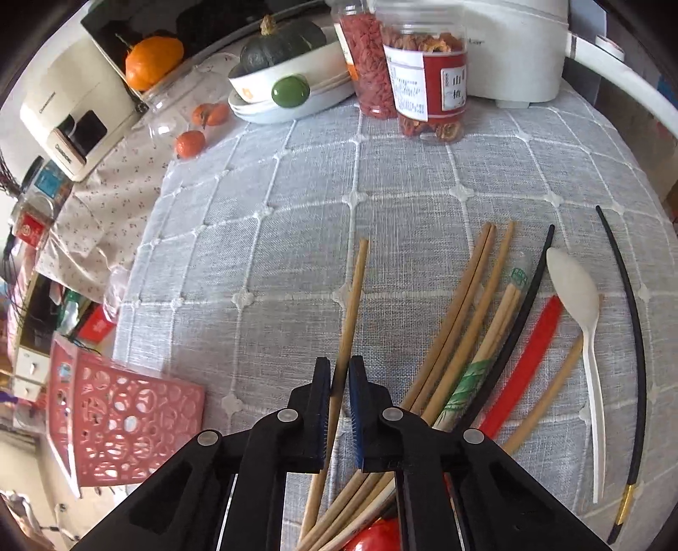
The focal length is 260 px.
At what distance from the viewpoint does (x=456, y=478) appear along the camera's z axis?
0.190ft

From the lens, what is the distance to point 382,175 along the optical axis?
0.548 feet

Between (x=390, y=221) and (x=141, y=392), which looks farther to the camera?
(x=390, y=221)

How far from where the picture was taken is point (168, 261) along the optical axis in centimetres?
20.3

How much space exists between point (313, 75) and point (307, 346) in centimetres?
22.4

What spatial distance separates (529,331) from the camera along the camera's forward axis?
110 millimetres

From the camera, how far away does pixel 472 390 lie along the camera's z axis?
0.352ft

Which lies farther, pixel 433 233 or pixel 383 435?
pixel 433 233

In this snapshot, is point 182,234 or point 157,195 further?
point 157,195

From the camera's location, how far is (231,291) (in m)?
0.168

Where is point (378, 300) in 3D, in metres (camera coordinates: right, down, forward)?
(0.020, 0.001, 0.139)

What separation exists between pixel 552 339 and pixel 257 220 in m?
0.208

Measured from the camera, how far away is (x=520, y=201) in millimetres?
132

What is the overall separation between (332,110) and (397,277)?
7.77 inches

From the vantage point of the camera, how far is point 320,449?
6.7 cm

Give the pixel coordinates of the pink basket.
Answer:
(126, 419)

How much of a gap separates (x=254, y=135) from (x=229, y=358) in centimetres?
23.5

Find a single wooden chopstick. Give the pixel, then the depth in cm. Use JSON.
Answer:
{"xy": [354, 297], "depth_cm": 13.2}

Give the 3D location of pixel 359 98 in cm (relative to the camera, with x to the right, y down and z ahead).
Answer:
(1.7, -18.2, 18.7)

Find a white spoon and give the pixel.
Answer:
(576, 293)
